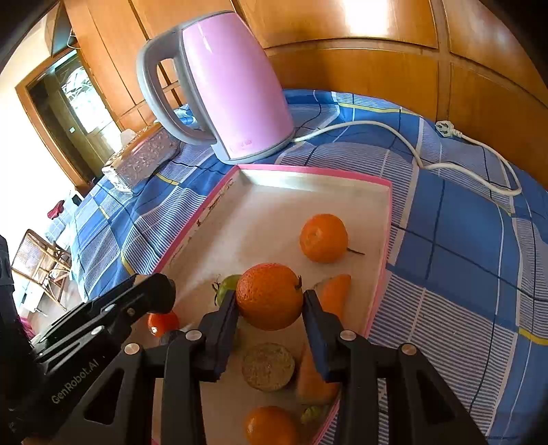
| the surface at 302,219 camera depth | 0.209 meters |
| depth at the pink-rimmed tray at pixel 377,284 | 0.125 meters |
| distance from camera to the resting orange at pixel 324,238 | 0.155 meters |
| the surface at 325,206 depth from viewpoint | 0.210 meters |
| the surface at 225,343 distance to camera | 0.079 meters |
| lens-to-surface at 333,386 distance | 0.096 meters |
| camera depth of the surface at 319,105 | 0.354 meters |
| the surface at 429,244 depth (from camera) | 0.159 meters |
